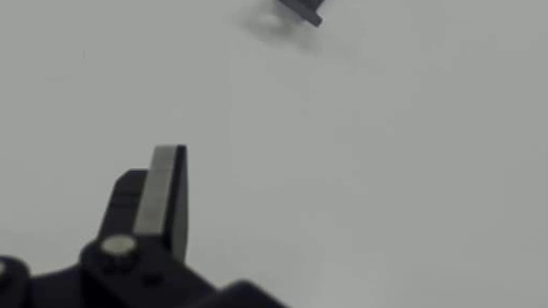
[request] Give me the range from the camera to the spot at pixel (445, 212). Use cm.
[reply] 27.0 centimetres.
[request] How big is the depth gap between the spot at pixel (101, 29) and the spot at pixel (69, 298), in cm?
[reply] 11.7 centimetres.
[request] How much is the distance from the spot at pixel (158, 189) to the spot at pixel (442, 52), in cm?
[reply] 14.4 centimetres.
[request] How far does the spot at pixel (249, 68) sit from the spot at pixel (163, 87), in cm?
[reply] 2.9 centimetres.
[request] Which of the spot at pixel (442, 52) and the spot at pixel (158, 189) is the camera farther from?
[reply] The spot at pixel (442, 52).
